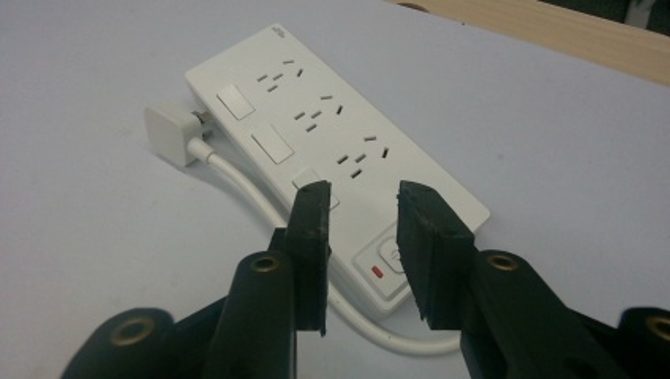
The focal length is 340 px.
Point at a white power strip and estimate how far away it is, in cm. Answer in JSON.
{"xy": [332, 149], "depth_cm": 21.3}
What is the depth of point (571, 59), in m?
0.28
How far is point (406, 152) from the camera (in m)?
0.21
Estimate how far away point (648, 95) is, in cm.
25.8
